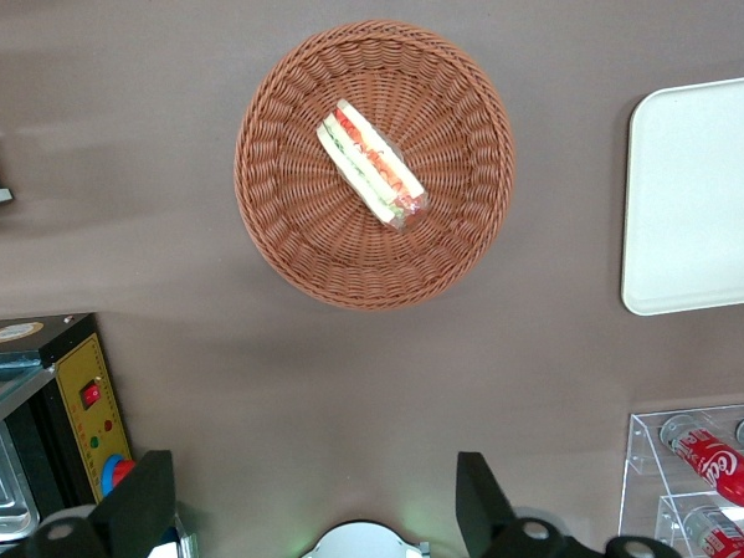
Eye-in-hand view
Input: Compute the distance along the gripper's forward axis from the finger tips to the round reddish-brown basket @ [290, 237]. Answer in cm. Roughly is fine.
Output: Around 41 cm.
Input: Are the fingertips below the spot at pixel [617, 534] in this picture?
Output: No.
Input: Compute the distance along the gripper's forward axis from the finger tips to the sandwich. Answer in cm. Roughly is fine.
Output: Around 32 cm.
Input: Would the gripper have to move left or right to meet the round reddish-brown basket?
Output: Left.
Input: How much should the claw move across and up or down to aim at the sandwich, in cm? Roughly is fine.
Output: 3 cm to the right, 13 cm up.
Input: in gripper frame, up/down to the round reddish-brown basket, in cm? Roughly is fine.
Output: 6 cm up.
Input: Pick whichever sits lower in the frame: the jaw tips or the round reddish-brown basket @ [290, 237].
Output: The jaw tips.
